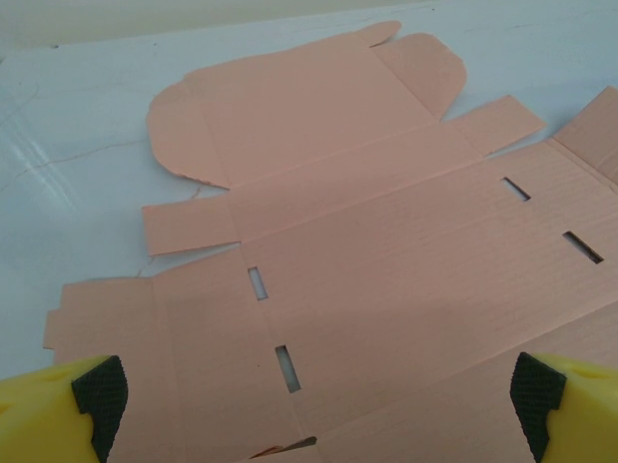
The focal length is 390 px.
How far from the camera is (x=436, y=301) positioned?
171mm

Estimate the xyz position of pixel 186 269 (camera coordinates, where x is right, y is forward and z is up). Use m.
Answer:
(-0.060, 0.193, -0.019)

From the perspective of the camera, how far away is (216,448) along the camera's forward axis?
0.139 m

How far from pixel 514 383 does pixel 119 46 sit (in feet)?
1.352

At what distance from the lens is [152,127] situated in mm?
270

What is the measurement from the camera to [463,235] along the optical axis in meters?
0.192

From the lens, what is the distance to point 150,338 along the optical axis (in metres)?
0.170

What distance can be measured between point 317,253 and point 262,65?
0.635ft

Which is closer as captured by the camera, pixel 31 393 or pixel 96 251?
pixel 31 393

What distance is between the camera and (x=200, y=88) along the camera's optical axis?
30.0cm

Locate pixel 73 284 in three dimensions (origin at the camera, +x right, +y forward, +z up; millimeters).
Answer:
(-113, 188, -26)

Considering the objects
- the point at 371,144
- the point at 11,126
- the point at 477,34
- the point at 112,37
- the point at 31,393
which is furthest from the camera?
the point at 112,37

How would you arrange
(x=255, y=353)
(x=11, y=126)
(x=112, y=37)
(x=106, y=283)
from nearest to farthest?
(x=255, y=353)
(x=106, y=283)
(x=11, y=126)
(x=112, y=37)

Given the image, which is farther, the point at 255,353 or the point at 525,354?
the point at 255,353

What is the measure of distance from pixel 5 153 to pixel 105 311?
17.5 cm

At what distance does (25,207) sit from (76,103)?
11.3 centimetres

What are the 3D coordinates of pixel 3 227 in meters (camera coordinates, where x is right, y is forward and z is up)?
(-0.175, 0.225, 0.003)

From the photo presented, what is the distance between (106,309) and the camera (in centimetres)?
17.9

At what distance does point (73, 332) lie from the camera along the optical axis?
17.0cm

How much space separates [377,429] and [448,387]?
3.2 centimetres

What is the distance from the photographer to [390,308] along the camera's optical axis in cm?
17.1

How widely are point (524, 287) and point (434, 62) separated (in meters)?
0.186
